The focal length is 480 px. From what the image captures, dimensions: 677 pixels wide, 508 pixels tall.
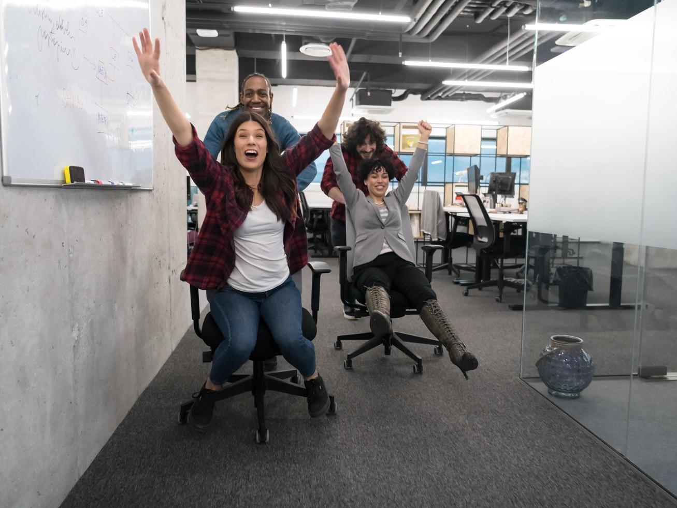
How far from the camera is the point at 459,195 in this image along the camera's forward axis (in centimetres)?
487

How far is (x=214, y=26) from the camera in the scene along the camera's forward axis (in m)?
6.30

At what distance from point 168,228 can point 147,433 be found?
1218 mm

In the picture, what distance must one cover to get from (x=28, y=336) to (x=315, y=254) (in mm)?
6766

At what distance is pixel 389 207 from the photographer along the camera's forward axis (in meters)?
2.77

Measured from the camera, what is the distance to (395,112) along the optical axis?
11.0 m

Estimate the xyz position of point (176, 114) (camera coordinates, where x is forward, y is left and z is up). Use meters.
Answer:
(1.59, 0.53, 0.46)

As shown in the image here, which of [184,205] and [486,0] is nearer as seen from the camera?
[184,205]

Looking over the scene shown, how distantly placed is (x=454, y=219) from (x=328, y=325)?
2634mm

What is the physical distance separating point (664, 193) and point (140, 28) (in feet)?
7.13

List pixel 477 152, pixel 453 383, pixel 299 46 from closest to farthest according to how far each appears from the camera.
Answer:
pixel 453 383
pixel 299 46
pixel 477 152

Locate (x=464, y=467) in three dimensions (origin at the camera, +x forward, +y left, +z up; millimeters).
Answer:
(1656, -430, -729)

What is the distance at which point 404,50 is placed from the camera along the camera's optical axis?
865 cm

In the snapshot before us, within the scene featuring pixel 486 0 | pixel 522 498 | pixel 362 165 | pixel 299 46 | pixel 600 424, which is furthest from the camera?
pixel 299 46

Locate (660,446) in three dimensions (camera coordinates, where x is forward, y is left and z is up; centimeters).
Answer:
(160, -107, -64)

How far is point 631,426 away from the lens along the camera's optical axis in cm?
172

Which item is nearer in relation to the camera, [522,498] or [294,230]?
[522,498]

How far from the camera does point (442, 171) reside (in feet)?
36.1

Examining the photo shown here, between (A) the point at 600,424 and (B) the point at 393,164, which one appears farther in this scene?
(B) the point at 393,164

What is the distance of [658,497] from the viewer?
149cm

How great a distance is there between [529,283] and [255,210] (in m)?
1.42

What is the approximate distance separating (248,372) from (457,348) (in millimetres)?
1097

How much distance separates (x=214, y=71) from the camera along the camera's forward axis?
7.55 meters
